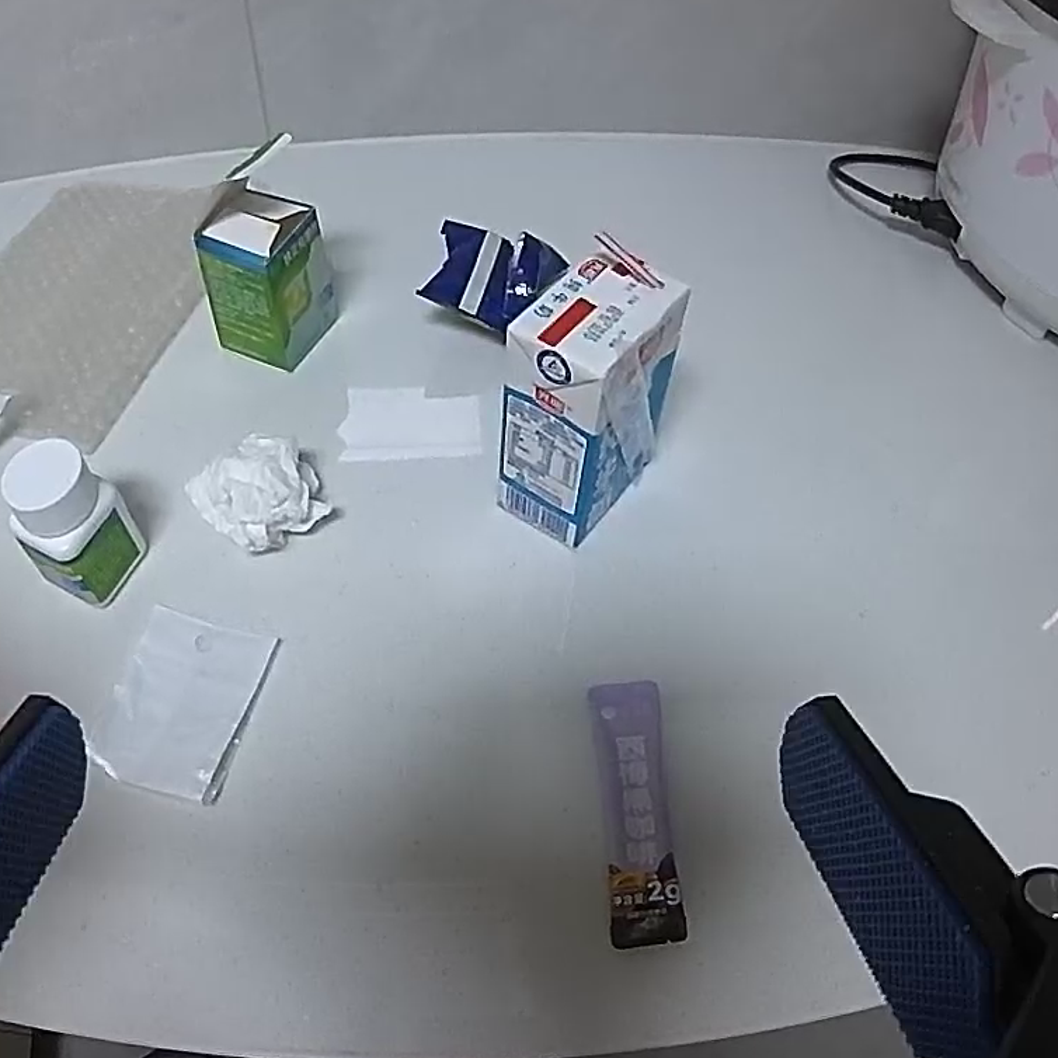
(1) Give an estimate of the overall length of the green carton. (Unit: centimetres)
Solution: 10 centimeters
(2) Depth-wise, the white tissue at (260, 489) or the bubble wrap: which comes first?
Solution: The white tissue
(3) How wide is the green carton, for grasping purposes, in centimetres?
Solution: 6 centimeters
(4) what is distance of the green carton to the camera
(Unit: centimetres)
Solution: 39 centimeters
